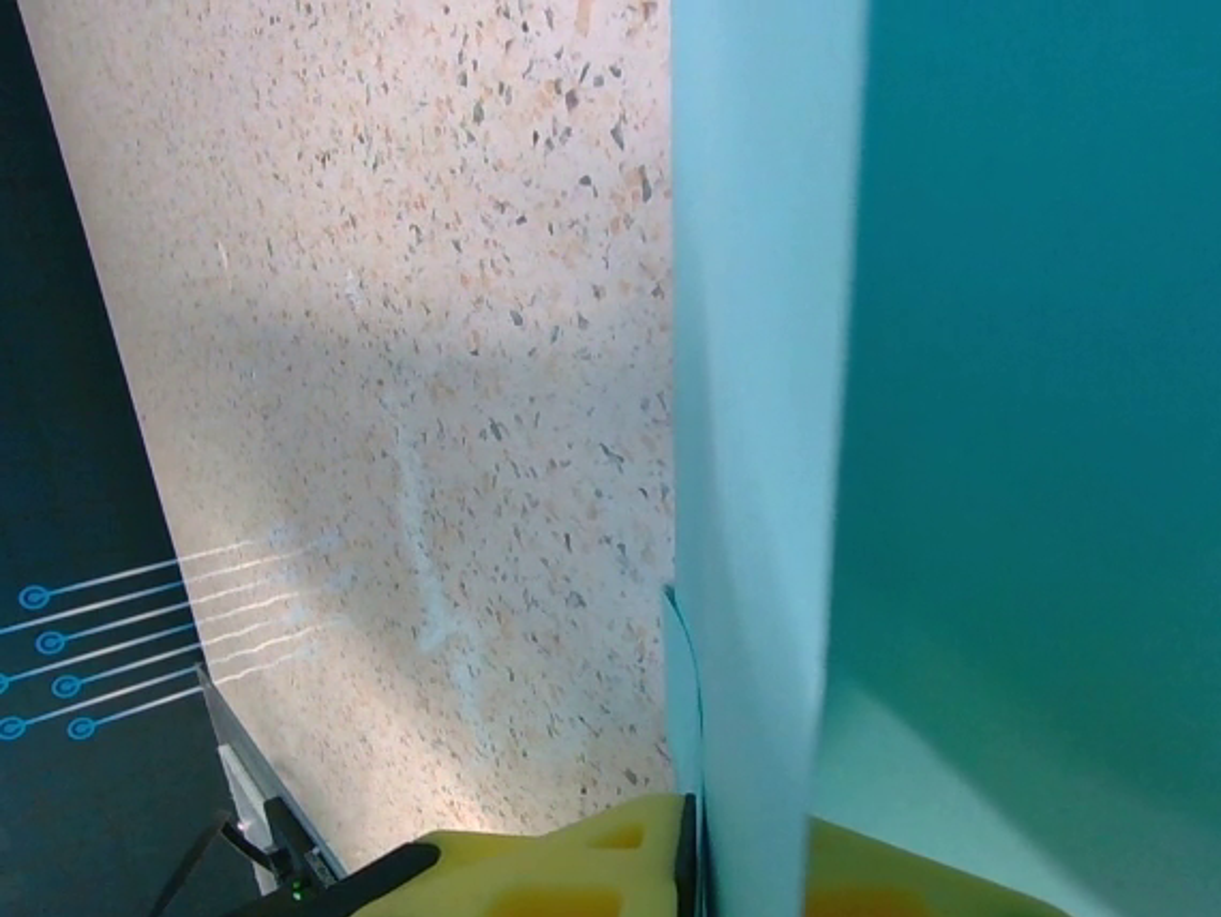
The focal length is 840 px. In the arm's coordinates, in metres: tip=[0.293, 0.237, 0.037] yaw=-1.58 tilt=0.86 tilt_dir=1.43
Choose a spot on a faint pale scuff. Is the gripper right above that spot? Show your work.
Faint pale scuff: at (418, 536)
Going straight down, the gripper lands at: (834, 751)
Gap right in the image ≈ -0.146 m
Gap up in the image ≈ -0.014 m, after correcting for the viewing angle (in raw pixels, the point is above the landing spot)
Image right, in the arm's axes = (cos(yaw), sin(yaw)) = (cos(-1.58), sin(-1.58)) = (-0.009, -1.000)
Image up, in the arm's axes = (-sin(yaw), cos(yaw)) = (1.000, -0.009)
Move = gap right × image right + gap up × image up = -0.146 × (-0.009, -1.000) + (-0.014) × (1.000, -0.009) = (-0.013, 0.146) m
New position = tip + move = (0.293, 0.237) + (-0.013, 0.146) = (0.280, 0.383) m
Distance to move = √((-0.013)² + 0.146²) = 0.147 m
Lined up (within 0.02 m)? 0.147 ≥ 0.02, so no
